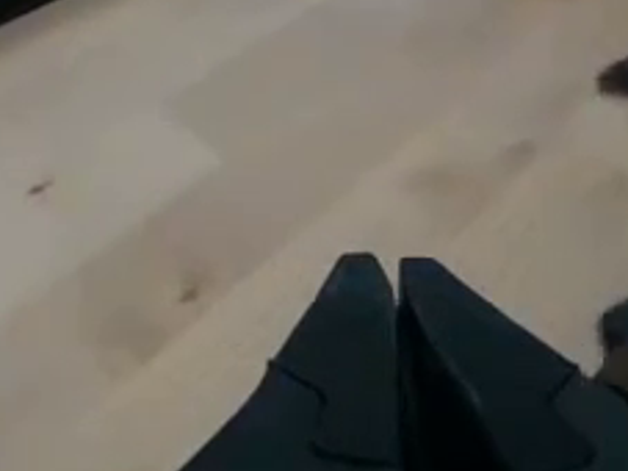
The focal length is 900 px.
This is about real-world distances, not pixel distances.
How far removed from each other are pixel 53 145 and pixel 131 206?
44 mm

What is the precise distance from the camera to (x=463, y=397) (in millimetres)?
76

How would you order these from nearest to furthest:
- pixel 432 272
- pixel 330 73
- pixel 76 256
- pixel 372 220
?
pixel 432 272
pixel 76 256
pixel 372 220
pixel 330 73

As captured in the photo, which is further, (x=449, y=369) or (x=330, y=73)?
(x=330, y=73)

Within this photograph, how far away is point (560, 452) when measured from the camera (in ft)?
0.209

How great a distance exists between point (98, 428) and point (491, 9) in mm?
289

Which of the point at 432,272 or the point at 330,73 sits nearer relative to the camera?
the point at 432,272

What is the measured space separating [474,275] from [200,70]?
14.8cm

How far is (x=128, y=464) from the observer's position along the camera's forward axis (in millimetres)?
253

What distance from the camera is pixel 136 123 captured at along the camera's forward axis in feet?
1.149

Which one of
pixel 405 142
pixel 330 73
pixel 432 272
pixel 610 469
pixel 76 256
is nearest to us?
pixel 610 469

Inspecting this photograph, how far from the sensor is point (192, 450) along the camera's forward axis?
258mm

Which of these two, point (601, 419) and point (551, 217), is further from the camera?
point (551, 217)

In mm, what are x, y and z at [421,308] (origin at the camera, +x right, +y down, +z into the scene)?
(11, 7, 90)

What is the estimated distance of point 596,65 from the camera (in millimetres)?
418

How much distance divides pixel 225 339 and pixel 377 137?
0.117 meters

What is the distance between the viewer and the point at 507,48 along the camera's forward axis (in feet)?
1.373

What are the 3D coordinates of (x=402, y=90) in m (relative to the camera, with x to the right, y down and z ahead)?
(0.039, -0.064, 0.386)

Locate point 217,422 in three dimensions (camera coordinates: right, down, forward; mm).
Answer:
(-28, 53, 265)

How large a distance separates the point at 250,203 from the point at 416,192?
6.4 centimetres

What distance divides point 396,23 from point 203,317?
0.198 metres

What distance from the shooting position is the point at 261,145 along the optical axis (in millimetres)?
350

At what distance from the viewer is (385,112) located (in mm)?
374
